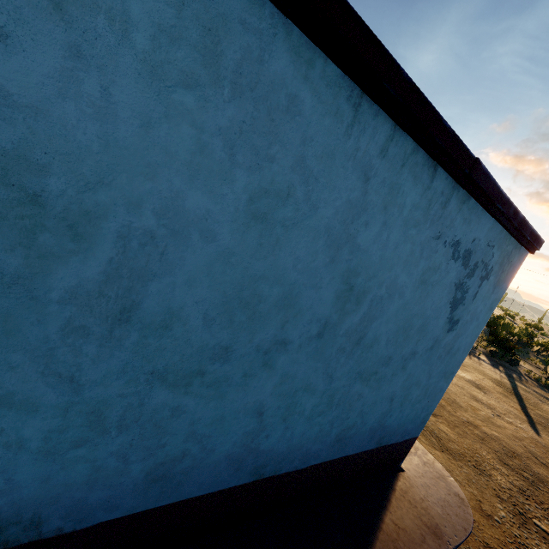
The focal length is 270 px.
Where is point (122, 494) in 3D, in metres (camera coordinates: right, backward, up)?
(-1.30, -2.35, -1.88)

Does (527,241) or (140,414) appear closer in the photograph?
(140,414)

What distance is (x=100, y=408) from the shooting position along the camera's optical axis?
1.96 meters

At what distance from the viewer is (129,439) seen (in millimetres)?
2178

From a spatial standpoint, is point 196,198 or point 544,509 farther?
point 544,509

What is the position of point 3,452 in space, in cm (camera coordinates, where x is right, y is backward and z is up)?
(-172, -175, -113)

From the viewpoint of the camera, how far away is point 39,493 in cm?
197

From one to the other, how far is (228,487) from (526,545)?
606 centimetres

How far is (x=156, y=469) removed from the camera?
95.7 inches

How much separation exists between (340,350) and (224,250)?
6.28 feet

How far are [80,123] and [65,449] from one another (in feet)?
7.02

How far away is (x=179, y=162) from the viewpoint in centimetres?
162

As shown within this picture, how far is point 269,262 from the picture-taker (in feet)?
7.22

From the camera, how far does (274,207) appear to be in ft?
6.66

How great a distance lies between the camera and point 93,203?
149cm

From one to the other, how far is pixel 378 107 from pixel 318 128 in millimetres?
593

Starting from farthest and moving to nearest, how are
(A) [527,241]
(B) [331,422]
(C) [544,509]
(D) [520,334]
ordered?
(D) [520,334]
(C) [544,509]
(A) [527,241]
(B) [331,422]

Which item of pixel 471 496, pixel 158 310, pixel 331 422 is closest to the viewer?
pixel 158 310

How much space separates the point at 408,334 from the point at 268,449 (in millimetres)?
2320

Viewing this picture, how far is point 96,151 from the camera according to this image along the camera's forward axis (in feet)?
4.65

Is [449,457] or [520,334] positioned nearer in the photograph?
[449,457]

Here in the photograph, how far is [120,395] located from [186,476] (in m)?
1.29

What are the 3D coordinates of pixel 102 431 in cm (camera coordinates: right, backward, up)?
(-127, -203, -116)
